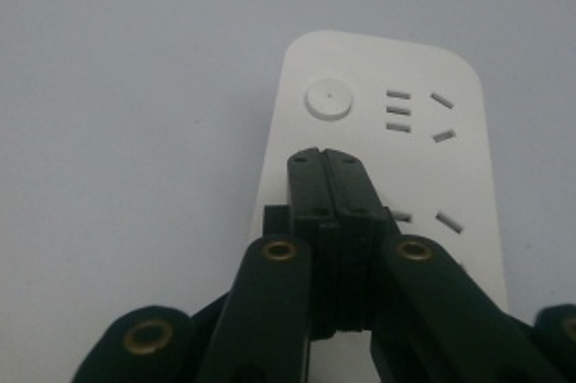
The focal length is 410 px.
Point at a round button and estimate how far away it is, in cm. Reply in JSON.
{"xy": [329, 98], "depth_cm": 12.5}
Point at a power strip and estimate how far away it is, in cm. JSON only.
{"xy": [379, 98], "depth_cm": 12.8}
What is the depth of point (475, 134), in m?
0.12
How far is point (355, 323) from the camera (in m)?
0.07
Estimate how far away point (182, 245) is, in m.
0.13
